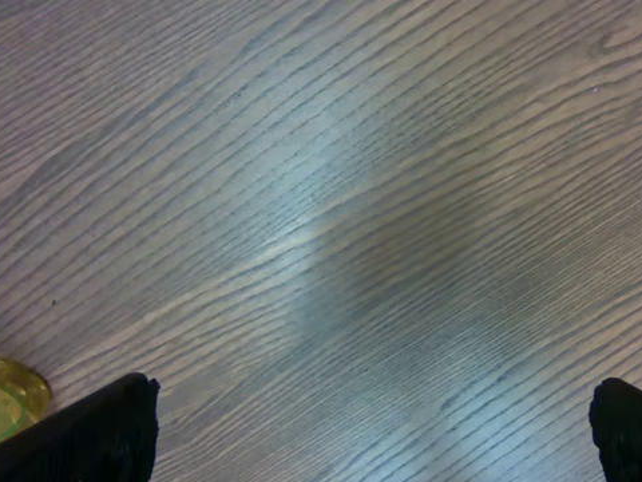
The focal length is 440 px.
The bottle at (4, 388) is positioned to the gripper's left.
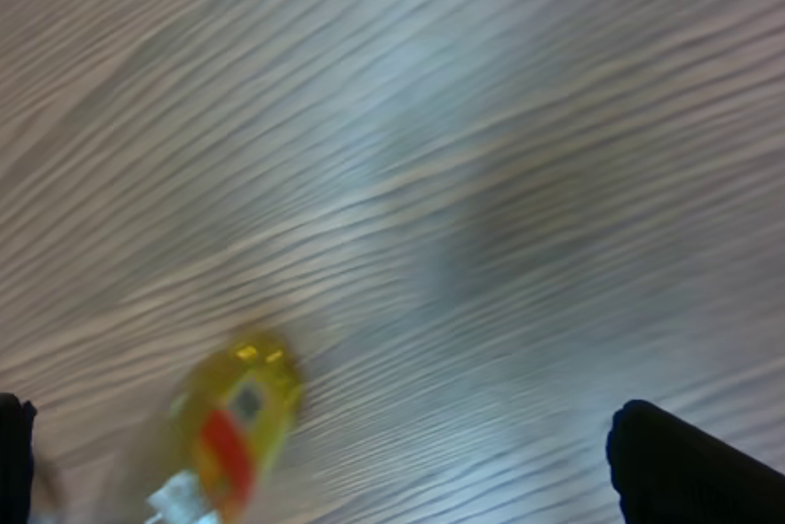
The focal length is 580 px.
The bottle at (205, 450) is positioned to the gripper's left.
